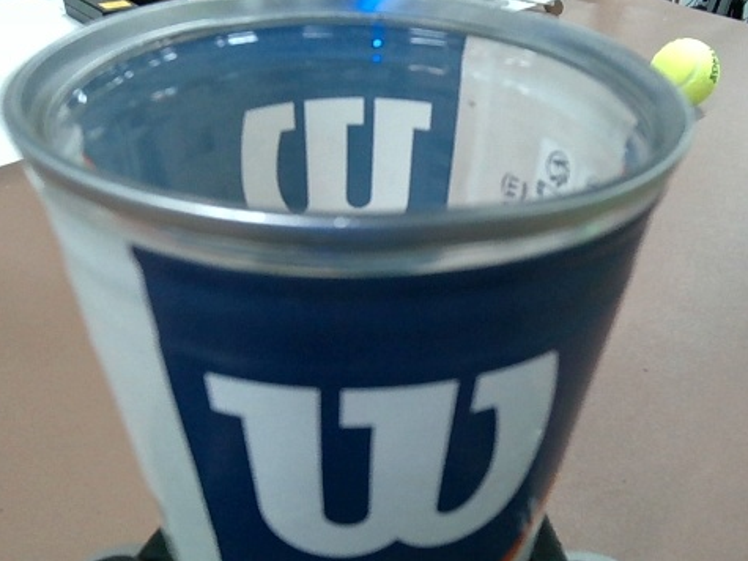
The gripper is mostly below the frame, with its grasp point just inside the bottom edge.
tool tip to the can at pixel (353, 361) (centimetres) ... 11.5
